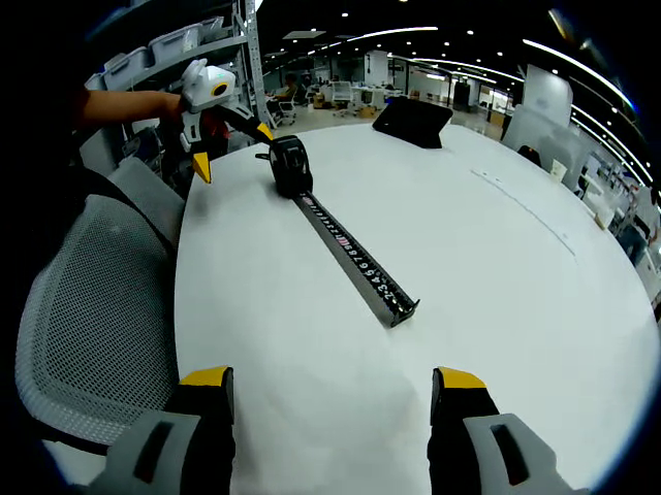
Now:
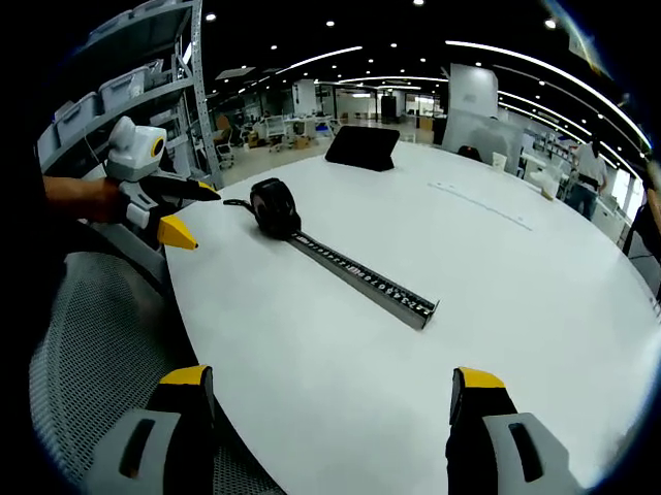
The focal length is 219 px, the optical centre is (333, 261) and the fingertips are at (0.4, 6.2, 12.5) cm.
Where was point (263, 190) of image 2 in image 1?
[277, 145]
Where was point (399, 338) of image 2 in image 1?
[364, 332]
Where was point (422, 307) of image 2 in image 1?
[398, 302]
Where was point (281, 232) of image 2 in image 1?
[290, 190]
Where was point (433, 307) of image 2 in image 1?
[410, 306]
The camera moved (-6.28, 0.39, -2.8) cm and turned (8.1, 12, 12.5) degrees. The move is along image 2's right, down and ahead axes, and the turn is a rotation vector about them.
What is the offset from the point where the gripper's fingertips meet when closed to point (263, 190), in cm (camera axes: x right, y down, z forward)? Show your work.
Same point in image 1: (277, 145)
Lens distortion: too large to triangulate
Estimated depth ≈ 29.7 cm
Right of the camera ≈ -10.2 cm
Down from the camera ≈ -10.5 cm
From the fingertips = (right, down, depth) − fingertips = (-10.2, -10.5, 29.7) − (0.4, 6.2, 12.5) = (-10.6, -16.7, 17.2) cm
If I closed now, would that point be between the fingertips? no
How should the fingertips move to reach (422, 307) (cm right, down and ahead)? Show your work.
Same point in image 1: (398, 302)
Lens distortion: too large to triangulate
Estimated depth ≈ 20.4 cm
Right of the camera ≈ 9.0 cm
Down from the camera ≈ 4.6 cm
From the fingertips = (right, down, depth) − fingertips = (9.0, 4.6, 20.4) − (0.4, 6.2, 12.5) = (8.6, -1.6, 7.9) cm
If I closed now, would that point be between the fingertips? no
